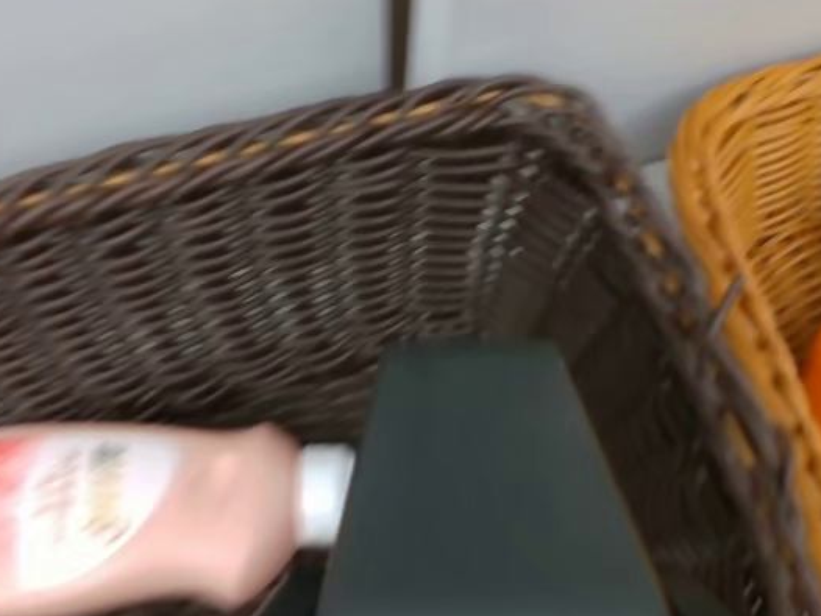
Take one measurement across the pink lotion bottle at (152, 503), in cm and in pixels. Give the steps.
True span ≈ 4.8 cm
Edge pixels: (152, 426), (152, 599)
Span in the image = 599 − 426 = 173 px
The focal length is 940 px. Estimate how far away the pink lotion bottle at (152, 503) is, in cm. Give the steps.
Depth = focal length × true span ÷ span in the image = 940 × 4.8 ÷ 173 = 26.1 cm
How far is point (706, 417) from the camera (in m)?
0.225
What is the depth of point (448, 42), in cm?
27.0
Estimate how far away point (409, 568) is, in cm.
9.1
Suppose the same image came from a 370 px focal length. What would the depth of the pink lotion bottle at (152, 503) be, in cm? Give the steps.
Depth = focal length × true span ÷ span in the image = 370 × 4.8 ÷ 173 = 10.3 cm
